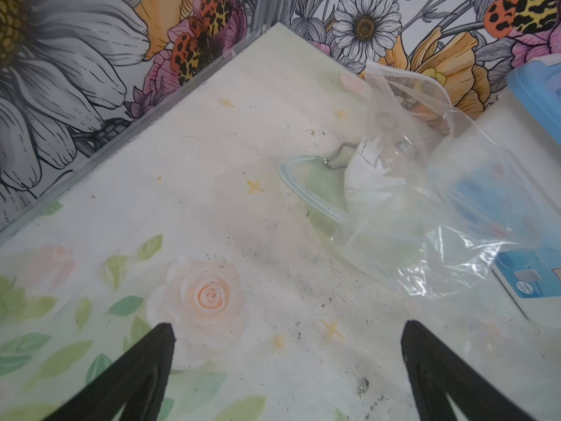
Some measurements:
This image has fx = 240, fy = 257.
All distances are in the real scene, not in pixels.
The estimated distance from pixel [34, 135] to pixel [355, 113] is 0.440 m.
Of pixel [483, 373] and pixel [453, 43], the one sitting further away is pixel [453, 43].
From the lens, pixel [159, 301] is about 0.235 m away.
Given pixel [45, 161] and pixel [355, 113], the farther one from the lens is pixel [355, 113].
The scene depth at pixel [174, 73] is 0.345 m.
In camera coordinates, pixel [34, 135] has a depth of 0.228 m.
